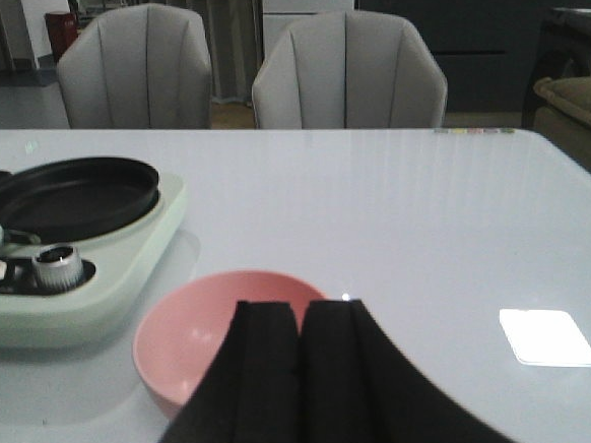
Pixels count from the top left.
Need to know if the surface at x=520, y=368 is further from the camera than the surface at x=184, y=274.
[A] Yes
[B] No
[B] No
For this image, determine the depth of the surface at x=569, y=440.
[A] 19 cm
[B] 33 cm
[C] 55 cm
[B] 33 cm
In terms of depth, which comes first from the camera: the surface at x=330, y=273 or the surface at x=162, y=308?
[A] the surface at x=330, y=273
[B] the surface at x=162, y=308
[B] the surface at x=162, y=308
which is deeper the surface at x=414, y=370 or the surface at x=331, y=159
[A] the surface at x=331, y=159
[B] the surface at x=414, y=370
[A] the surface at x=331, y=159
I want to know how far the surface at x=162, y=308 is from the surface at x=569, y=440.
[A] 5 cm
[B] 9 cm
[C] 28 cm
[D] 16 cm
[C] 28 cm
How distant is the surface at x=184, y=274 from the surface at x=331, y=159?
[A] 37 cm
[B] 69 cm
[A] 37 cm
